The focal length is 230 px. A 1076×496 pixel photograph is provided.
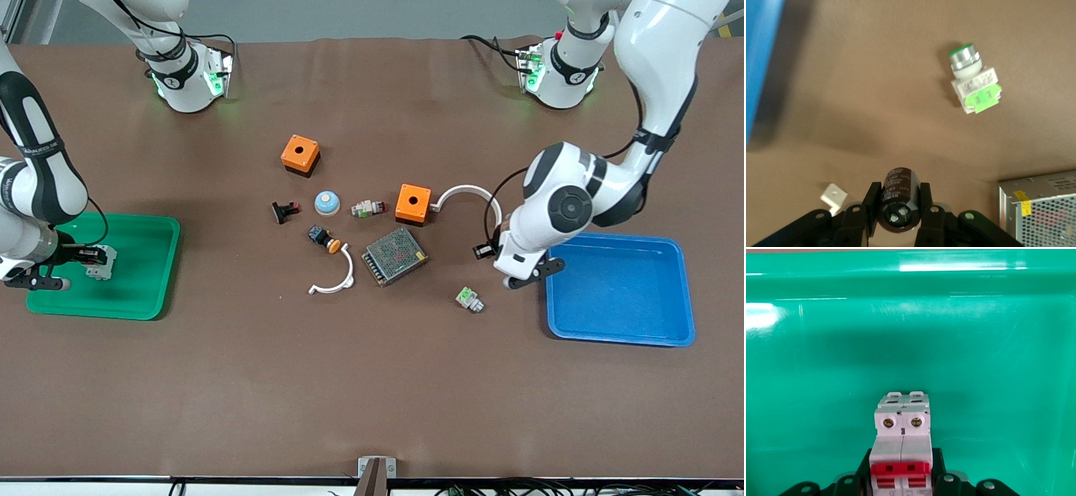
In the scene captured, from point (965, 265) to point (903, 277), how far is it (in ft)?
0.130

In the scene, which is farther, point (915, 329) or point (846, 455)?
point (846, 455)

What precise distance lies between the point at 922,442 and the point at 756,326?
0.505ft

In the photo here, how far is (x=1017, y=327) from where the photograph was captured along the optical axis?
17.2 cm

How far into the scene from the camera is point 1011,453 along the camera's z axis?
198mm

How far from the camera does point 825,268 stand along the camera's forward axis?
14.2 centimetres

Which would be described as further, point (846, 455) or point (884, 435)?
point (846, 455)

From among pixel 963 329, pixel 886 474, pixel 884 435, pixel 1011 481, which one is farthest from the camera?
pixel 1011 481

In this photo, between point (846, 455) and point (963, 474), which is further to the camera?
point (846, 455)

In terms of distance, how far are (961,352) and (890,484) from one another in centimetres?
10.7

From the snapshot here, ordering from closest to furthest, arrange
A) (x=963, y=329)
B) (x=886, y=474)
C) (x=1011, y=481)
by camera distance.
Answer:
(x=886, y=474), (x=963, y=329), (x=1011, y=481)

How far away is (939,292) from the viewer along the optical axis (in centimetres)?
16.4

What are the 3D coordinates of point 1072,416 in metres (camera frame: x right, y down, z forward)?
(0.130, 0.036, 0.177)

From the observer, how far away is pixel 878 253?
0.457 feet

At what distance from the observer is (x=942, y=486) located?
4.26 inches

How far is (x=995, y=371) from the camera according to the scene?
0.594 feet

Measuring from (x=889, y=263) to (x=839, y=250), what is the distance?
0.164 feet

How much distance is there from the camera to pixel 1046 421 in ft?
0.621

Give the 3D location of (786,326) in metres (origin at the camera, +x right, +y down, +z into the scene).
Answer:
(-0.096, -0.036, 0.180)

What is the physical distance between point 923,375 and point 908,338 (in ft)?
0.103

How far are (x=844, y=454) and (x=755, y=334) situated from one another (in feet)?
0.403

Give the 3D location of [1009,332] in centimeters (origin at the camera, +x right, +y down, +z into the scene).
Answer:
(7.5, -3.1, 17.3)

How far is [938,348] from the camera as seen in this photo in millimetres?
179
